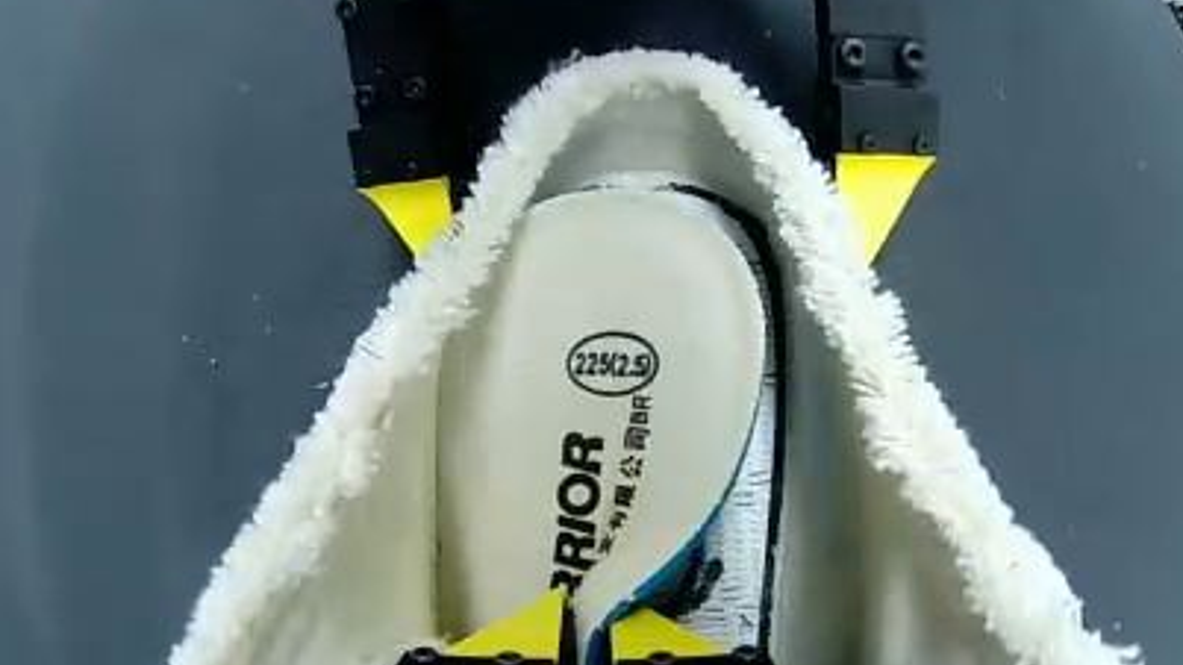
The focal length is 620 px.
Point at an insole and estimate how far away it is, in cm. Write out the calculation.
Pixel: (598, 383)
Endpoints: (585, 642), (614, 187)
Span in pixels = √((614 - 585)² + (642 - 187)²) = 456 px
Physical span ≈ 7.8 cm
Distance = focal length × physical span / span in pixels = 620 × 7.8 / 456 = 10.6 cm
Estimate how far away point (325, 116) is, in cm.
15.9
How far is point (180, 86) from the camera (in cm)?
16.8
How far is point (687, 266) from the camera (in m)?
0.10
